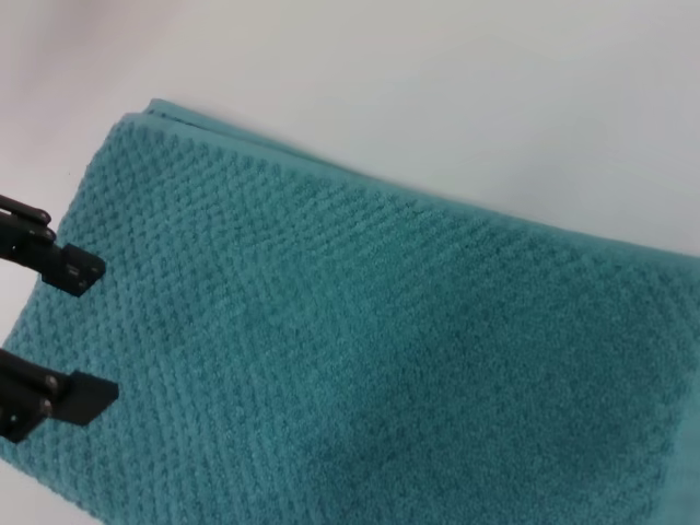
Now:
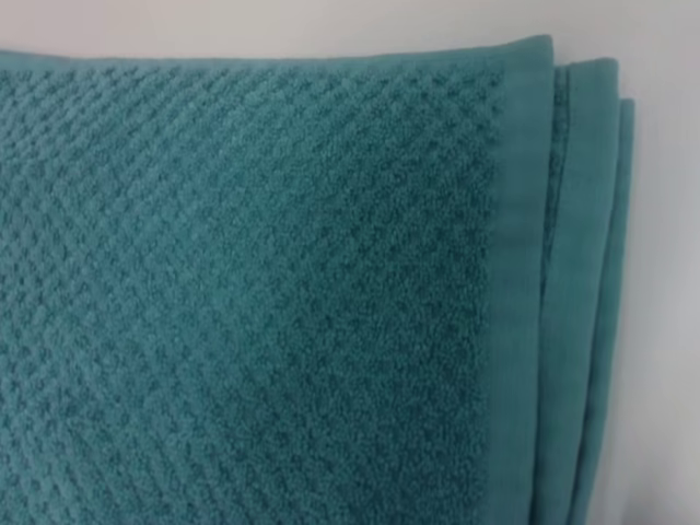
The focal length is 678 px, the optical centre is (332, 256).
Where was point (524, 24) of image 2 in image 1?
out of view
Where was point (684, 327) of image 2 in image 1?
out of view
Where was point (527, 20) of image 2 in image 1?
out of view
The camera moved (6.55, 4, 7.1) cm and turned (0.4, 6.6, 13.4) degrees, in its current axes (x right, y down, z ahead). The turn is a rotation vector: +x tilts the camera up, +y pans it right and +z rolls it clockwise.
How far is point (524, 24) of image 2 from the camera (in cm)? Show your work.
Same point in image 1: out of view, so can't triangulate
Depth by eye ≈ 21.0 cm
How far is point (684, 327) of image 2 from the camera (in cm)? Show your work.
Same point in image 1: out of view, so can't triangulate
Depth by eye ≈ 19.8 cm
